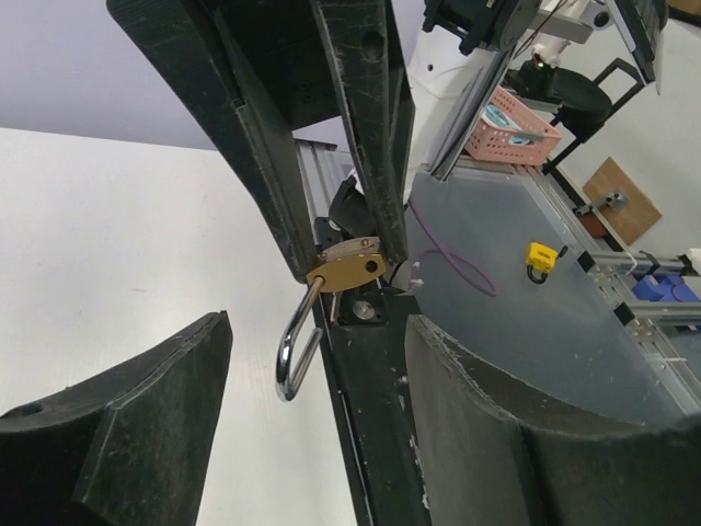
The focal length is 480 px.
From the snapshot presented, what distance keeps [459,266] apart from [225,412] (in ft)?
1.447

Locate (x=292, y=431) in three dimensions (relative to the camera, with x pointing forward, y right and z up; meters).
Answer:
(0.494, -0.061, -0.177)

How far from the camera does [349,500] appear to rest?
0.464 metres

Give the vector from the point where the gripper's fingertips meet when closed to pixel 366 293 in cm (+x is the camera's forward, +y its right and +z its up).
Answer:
(50.8, 3.1, -2.4)

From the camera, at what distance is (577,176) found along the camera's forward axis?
281.1 centimetres

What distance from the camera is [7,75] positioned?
65.9 centimetres

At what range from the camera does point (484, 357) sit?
65.1cm

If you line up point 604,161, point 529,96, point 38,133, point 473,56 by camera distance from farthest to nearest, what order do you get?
point 604,161
point 529,96
point 38,133
point 473,56

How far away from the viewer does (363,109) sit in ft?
0.538

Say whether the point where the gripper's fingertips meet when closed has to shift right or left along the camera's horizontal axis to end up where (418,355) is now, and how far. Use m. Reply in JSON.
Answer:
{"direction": "right", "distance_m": 0.027}

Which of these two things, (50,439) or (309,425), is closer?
(50,439)

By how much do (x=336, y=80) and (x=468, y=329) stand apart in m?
0.566

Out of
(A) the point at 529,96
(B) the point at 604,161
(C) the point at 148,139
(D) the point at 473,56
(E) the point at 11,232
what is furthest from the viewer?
(B) the point at 604,161

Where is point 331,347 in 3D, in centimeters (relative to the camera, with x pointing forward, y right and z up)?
(58.1, -2.4, -10.4)

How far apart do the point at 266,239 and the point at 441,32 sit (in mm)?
356

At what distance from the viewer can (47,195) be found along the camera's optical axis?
23.98 inches

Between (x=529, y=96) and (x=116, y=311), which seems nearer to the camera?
(x=116, y=311)

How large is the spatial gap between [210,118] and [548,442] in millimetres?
156

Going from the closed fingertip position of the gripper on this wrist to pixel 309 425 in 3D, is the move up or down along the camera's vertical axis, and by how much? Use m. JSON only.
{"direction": "down", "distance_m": 0.156}

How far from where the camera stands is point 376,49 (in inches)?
6.19

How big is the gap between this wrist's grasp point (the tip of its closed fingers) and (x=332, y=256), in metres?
0.041

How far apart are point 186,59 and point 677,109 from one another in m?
2.738

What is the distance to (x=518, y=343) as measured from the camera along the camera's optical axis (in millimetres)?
690

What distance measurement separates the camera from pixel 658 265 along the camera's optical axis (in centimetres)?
91.3

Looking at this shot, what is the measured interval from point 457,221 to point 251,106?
28.28 inches

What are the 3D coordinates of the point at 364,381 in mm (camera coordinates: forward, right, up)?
(561, 16, -141)
